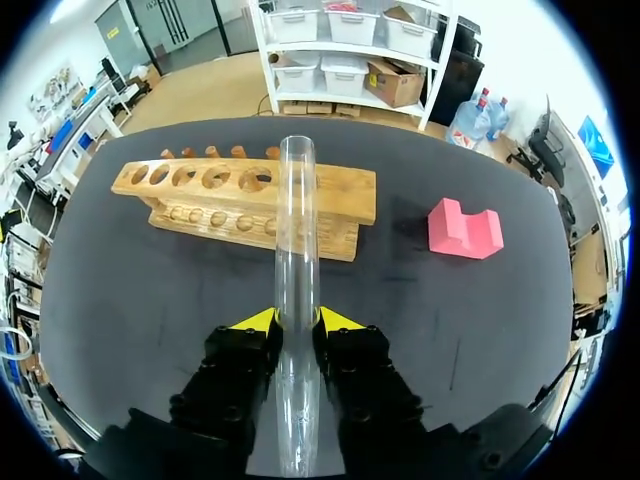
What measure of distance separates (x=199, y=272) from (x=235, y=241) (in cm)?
5.1

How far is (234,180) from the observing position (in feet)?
0.426

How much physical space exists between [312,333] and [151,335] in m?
0.199

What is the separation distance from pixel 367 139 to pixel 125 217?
36.4cm

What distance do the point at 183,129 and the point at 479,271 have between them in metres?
0.481

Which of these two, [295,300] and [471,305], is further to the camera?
[471,305]

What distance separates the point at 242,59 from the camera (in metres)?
2.038

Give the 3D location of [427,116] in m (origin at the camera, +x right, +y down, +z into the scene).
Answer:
(0.871, -0.819, 1.142)

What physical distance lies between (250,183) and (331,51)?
5.464ft

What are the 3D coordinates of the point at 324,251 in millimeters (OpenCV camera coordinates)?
(17, 16, 180)

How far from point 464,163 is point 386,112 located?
56.29 inches

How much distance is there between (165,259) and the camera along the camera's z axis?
0.661 feet

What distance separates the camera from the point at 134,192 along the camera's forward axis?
14.1cm

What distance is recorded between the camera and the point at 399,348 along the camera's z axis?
0.504 feet

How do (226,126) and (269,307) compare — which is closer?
(269,307)

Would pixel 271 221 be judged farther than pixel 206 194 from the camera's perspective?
Yes

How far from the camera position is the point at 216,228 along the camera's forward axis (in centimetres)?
19.4

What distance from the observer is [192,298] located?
18.3 cm

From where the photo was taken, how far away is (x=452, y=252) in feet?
0.587

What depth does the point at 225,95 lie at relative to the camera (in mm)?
1639

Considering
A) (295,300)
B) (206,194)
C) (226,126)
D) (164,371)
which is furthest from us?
(226,126)

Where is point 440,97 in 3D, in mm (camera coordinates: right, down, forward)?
(978, -969, 1048)

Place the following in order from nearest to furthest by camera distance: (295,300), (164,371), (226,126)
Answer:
(295,300), (164,371), (226,126)
